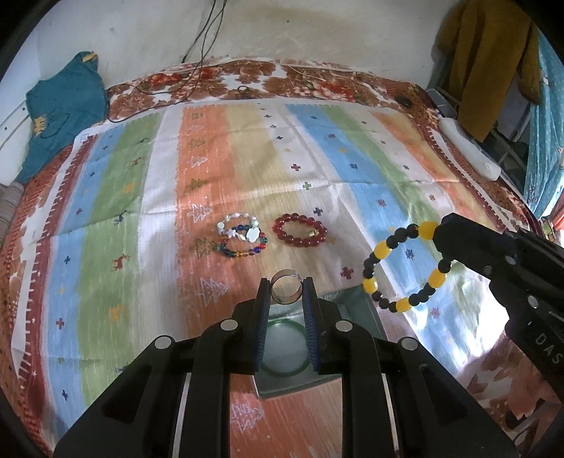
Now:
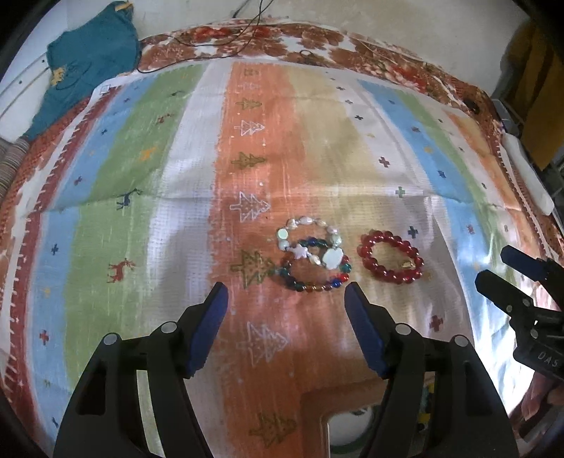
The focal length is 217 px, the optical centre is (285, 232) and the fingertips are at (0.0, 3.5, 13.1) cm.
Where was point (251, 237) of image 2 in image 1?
[201, 230]
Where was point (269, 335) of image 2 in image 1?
[215, 285]
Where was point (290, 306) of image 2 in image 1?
[227, 267]
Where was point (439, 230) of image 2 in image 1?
[344, 207]
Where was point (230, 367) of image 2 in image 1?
[191, 306]
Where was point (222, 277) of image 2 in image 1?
[184, 254]
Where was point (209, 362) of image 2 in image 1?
[178, 305]
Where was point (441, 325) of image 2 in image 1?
[352, 273]
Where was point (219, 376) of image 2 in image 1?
[184, 313]
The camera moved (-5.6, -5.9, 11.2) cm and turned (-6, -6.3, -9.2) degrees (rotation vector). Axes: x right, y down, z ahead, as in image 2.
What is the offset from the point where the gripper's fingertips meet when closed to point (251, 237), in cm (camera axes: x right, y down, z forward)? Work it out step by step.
Match in image 1: (201, 230)
Lens distortion: small
Corrected for the turn = (201, 230) rotated by (6, 6.3, 9.2) degrees = (230, 196)
Disparity in y = 196 - 237 = -41 px
Pixels from centre = 196 - 232 = -36 px
Depth = (focal length · move down - pixels from centre · move ahead) / disparity = (217 · (-5.9) - (-36) · 11.2) / (-41) = (-1280.3 - (-403.2)) / (-41) = -877.1 / (-41) = 21.4 cm
Right of the camera = (x - centre x) · depth / focal length = (251 - 285) · 21.4 / 217 = -3.4 cm
Down from the camera = (y - centre y) · depth / focal length = (237 - 232) · 21.4 / 217 = 0.5 cm
From the fingertips = (right, down, depth) - fingertips = (-3.4, 0.5, 21.4) - (0.0, 3.5, 13.1) = (-3.4, -3.0, 8.3) cm
Is that point where the fingertips would close? no
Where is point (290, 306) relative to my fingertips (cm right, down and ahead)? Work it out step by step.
Match in image 1: (227, 267)
Lens distortion: small
Corrected for the turn = (227, 267) rotated by (6, 6.3, 9.2) degrees = (249, 236)
Disparity in y = 236 - 306 = -70 px
Pixels from centre = 236 - 232 = 4 px
Depth = (focal length · move down - pixels from centre · move ahead) / disparity = (217 · (-5.9) - 4 · 11.2) / (-70) = (-1280.3 - 44.8) / (-70) = -1325.1 / (-70) = 18.9 cm
Right of the camera ≈ 0.4 cm
Down from the camera ≈ 6.7 cm
From the fingertips = (right, down, depth) - fingertips = (0.4, 6.7, 18.9) - (0.0, 3.5, 13.1) = (0.4, 3.2, 5.8) cm
Is that point where the fingertips would close? no
